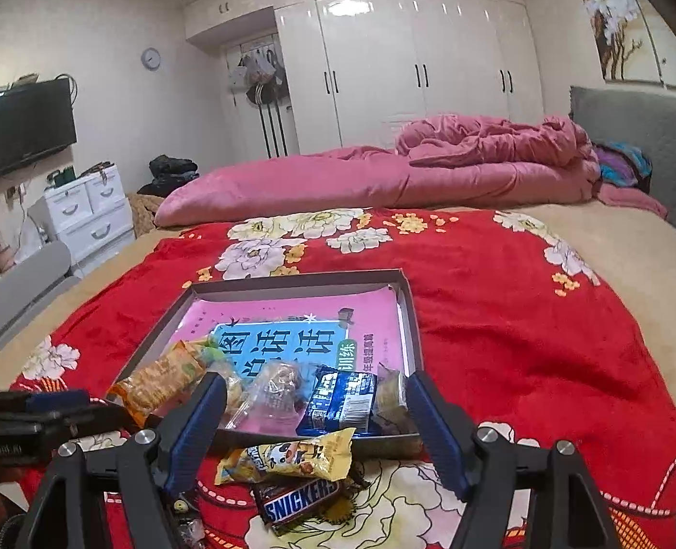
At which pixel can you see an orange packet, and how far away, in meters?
[158,384], 0.211 meters

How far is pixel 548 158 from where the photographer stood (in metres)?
0.697

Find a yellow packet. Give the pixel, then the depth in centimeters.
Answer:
(287, 456), 15.9 centimeters

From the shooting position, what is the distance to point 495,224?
1.598 feet

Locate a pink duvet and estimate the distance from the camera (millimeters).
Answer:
[418,172], 688 millimeters

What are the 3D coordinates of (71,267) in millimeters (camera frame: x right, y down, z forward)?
(-1322, -68, 1027)

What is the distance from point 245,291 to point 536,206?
78.7 cm

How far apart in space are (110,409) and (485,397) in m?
0.284

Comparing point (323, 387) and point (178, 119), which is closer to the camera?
point (323, 387)

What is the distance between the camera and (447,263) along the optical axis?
1.297 feet

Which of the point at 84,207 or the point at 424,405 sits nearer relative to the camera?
the point at 424,405

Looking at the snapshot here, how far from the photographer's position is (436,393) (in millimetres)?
97

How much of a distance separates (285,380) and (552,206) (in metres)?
0.868

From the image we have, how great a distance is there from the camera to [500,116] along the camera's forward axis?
211.3 cm

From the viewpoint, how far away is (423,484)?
155 mm

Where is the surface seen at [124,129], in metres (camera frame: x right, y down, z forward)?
(-1.598, -1.164, 1.629)

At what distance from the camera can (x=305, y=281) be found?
1.269ft

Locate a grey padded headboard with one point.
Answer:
(644,123)

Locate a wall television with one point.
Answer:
(20,129)

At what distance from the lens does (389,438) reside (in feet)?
0.568

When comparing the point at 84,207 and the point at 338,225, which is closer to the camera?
the point at 338,225

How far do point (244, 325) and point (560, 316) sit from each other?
0.381m

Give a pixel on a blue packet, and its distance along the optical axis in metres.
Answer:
(346,399), 0.212 metres
